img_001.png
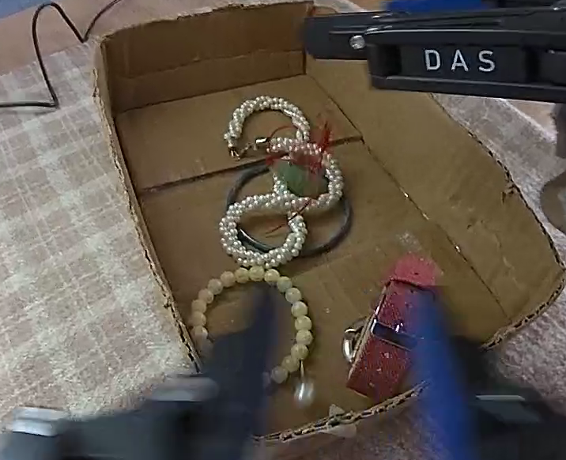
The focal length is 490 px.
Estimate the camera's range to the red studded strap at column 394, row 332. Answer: Approximately 17.6 cm.
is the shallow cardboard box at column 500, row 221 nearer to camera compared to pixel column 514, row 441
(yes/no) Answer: No.
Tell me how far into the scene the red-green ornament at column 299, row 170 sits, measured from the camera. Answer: Approximately 28.9 cm.
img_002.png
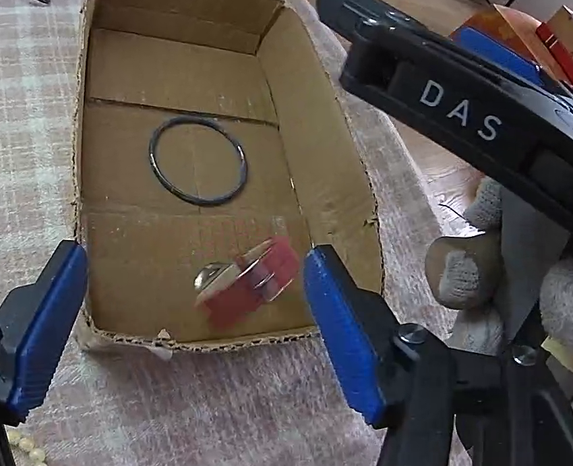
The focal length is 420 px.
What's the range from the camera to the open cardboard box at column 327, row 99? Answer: Approximately 29.1 cm.
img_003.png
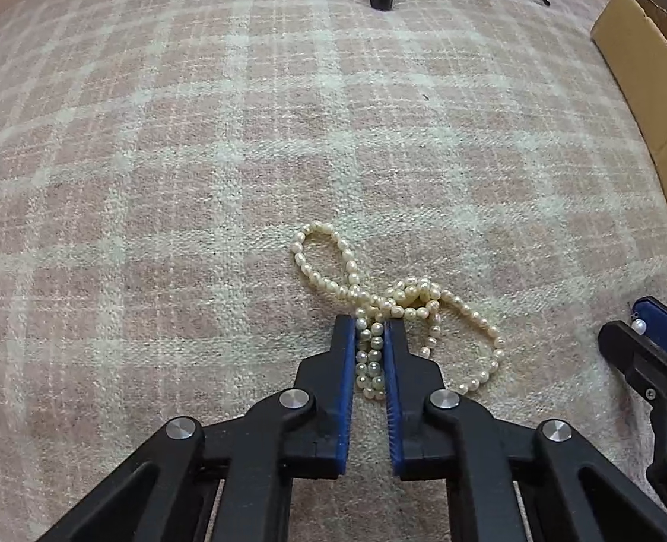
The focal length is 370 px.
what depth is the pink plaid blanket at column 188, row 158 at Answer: Approximately 14.0 cm.
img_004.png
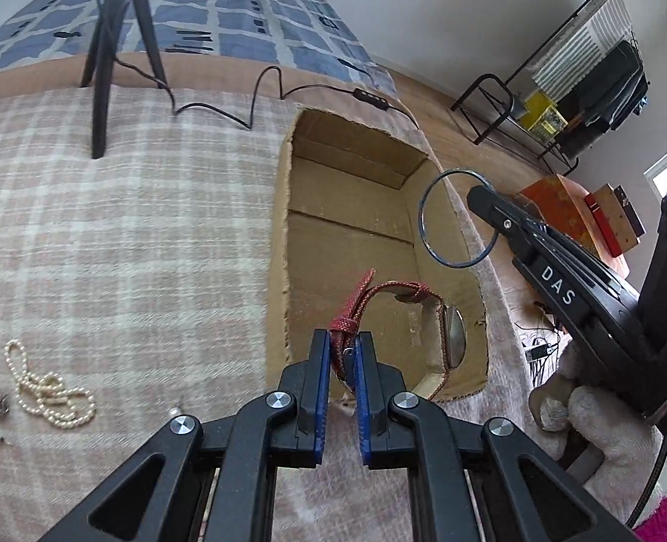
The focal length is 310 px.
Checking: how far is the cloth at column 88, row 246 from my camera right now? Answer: Approximately 18.1 cm.
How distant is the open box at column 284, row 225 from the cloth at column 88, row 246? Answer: Approximately 15.7 cm.
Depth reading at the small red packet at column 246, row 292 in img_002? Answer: Approximately 19.9 cm.
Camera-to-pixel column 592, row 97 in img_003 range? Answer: Approximately 18.0 cm.
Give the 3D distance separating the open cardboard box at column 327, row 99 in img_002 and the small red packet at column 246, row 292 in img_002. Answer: Approximately 16.2 cm.
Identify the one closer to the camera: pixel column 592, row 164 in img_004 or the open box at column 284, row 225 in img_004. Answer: The open box at column 284, row 225 in img_004.
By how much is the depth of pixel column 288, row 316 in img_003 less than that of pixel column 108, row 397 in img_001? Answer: 8.5 cm.
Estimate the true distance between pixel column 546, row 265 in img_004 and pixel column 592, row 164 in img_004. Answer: Approximately 322.0 cm.
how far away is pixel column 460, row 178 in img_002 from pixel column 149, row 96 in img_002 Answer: Approximately 103.5 cm.
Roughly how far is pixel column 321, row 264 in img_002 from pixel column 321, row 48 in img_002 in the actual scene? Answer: Approximately 36.0 cm.
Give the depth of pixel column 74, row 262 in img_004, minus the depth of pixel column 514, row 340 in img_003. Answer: 4.8 cm.
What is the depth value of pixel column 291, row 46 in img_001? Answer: Approximately 34.7 cm.
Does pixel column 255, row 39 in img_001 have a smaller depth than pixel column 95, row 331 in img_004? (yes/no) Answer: No.
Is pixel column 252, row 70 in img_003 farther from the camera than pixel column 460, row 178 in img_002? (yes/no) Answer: No.
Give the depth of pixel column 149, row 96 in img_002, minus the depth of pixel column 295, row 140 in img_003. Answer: 13.0 cm.
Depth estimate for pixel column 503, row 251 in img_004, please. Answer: Approximately 112.4 cm.
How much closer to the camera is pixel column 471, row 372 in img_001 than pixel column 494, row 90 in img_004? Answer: 148.2 cm.
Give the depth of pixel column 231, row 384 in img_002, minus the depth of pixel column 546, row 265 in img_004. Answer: 12.4 cm.
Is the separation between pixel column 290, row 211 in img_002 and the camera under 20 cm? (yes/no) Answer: No.
